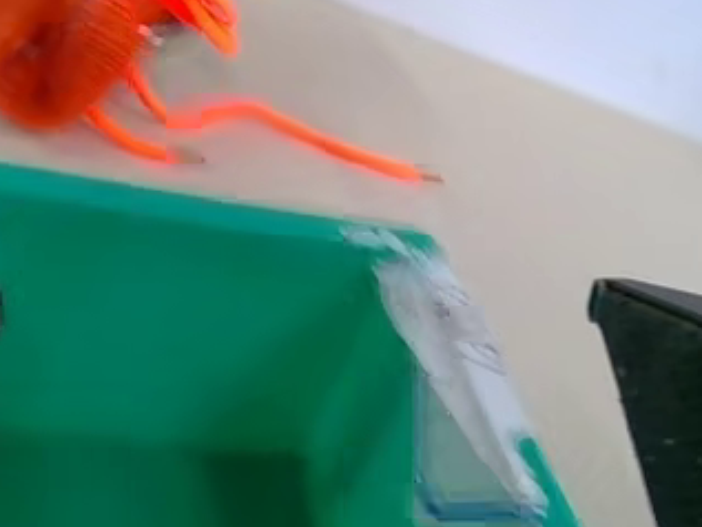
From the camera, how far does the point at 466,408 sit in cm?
19.0

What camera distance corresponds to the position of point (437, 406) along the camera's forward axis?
0.634 ft

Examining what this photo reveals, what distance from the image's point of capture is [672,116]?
2.160 feet

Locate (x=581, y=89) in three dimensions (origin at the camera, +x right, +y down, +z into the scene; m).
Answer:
(0.164, -0.125, 0.644)

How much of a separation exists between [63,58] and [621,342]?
0.29 m

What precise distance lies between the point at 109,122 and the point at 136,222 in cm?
17.5

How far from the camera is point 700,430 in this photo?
83mm

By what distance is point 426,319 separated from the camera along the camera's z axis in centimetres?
20.4

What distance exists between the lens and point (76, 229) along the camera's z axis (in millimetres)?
195

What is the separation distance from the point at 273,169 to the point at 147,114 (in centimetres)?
6.4

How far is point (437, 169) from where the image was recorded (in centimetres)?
46.4

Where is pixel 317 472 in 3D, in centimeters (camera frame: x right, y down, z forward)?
(-1.0, 6.2, 26.1)

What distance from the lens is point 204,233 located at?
20.7cm

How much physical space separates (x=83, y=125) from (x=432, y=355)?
23.3cm

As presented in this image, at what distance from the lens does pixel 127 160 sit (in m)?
0.36

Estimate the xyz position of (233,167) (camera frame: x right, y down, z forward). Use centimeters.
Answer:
(-5.3, -4.4, 39.3)
